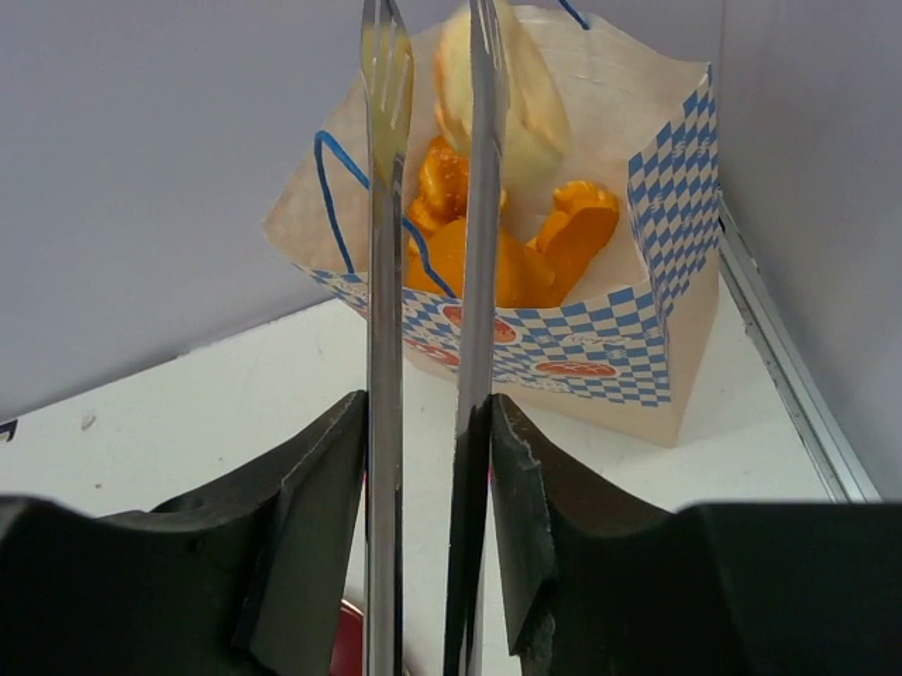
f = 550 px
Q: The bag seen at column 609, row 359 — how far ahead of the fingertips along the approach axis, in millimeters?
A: 130mm
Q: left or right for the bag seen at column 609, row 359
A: Right
